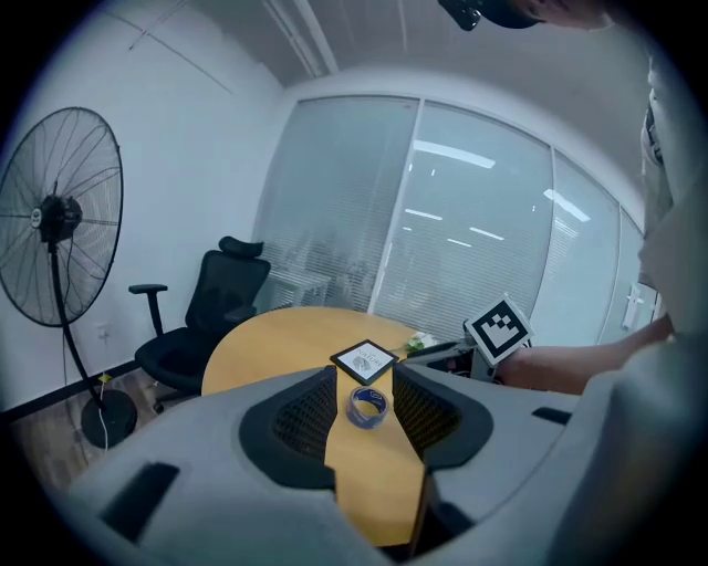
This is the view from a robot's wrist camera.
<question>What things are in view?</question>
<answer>A wooden table with a roll of tape and a dark-framed card, a black office chair, a large standing fan, a gripper, a black-and-white marker and part of a person.</answer>
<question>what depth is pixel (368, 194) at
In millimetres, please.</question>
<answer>~989 millimeters</answer>
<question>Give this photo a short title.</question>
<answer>Gripper over an office table</answer>
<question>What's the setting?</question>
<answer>An office room with glass partitions</answer>
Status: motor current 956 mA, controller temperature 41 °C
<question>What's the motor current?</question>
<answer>956 mA</answer>
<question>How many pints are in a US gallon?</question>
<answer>8 pints</answer>
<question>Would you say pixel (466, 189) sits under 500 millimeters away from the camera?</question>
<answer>no</answer>
